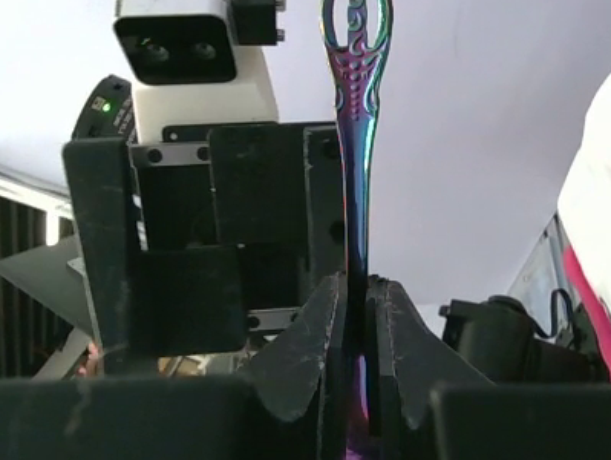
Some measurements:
- How far does the camera sit from point column 533, row 223?
a: 0.80 m b: 4.67 m c: 1.44 m d: 2.59 m
- a: 0.80 m
- More than 0.07 m between the camera and the utensil at column 351, row 83?
a: Yes b: No
- a: Yes
- Need depth of point column 579, row 440 from the camera. A rough figure will do.
- 0.03 m
- what depth is point column 181, row 22 at
a: 0.06 m b: 0.12 m c: 0.22 m
- c: 0.22 m
- Ranking point column 447, row 86 and point column 166, row 290 by distance from the camera, which comes out farther?
a: point column 447, row 86 b: point column 166, row 290
- a: point column 447, row 86
